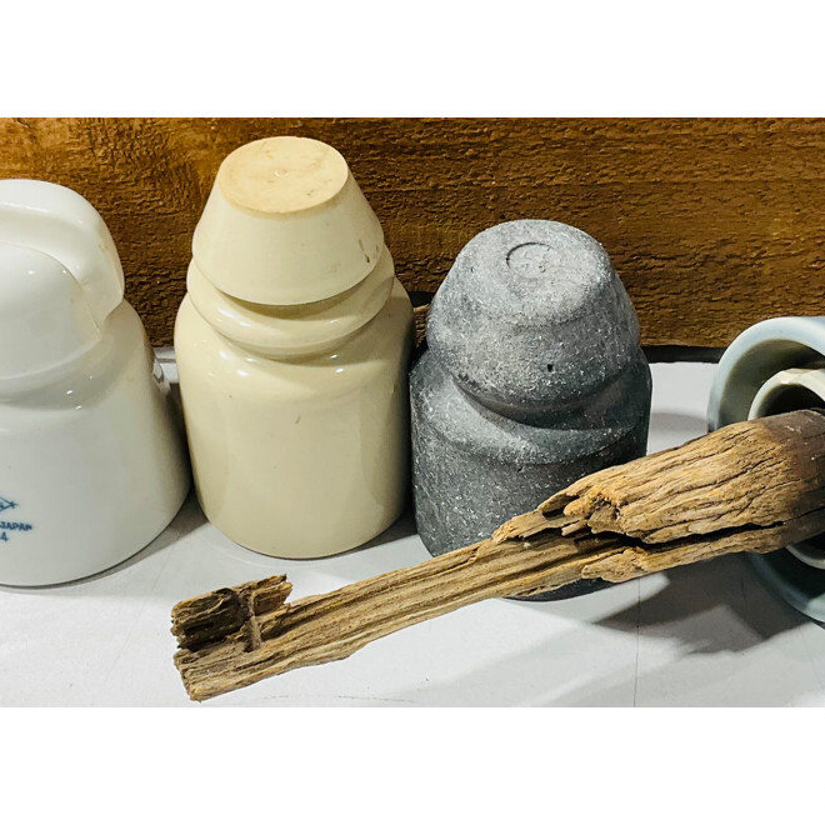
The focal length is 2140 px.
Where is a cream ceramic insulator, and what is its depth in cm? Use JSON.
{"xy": [294, 355], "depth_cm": 58.6}
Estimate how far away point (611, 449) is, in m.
0.590
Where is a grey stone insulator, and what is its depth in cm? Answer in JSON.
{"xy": [521, 381], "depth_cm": 57.2}
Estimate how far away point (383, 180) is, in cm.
65.7
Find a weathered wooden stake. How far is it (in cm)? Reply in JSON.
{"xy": [543, 549], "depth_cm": 57.6}
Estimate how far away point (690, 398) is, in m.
0.690
